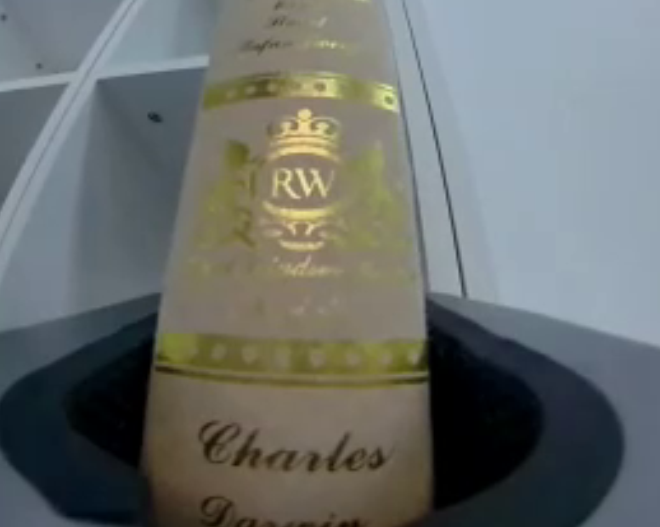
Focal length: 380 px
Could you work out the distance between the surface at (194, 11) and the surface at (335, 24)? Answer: 481 mm
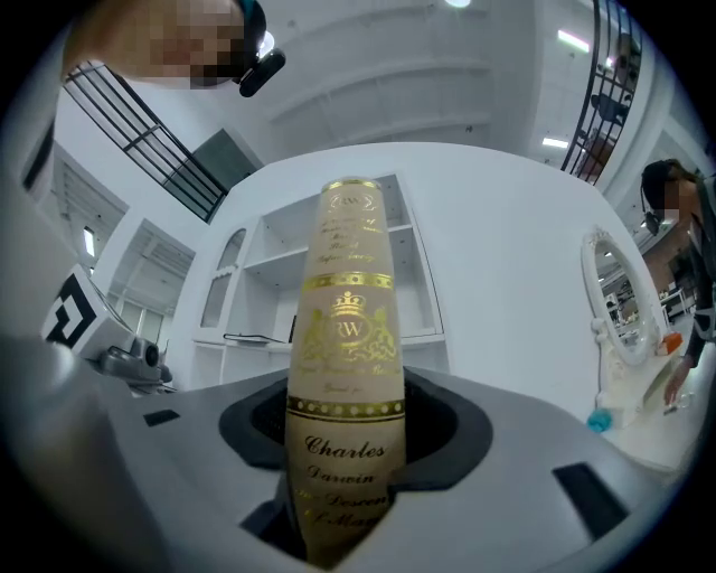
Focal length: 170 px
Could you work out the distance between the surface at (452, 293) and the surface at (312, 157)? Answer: 1972 mm
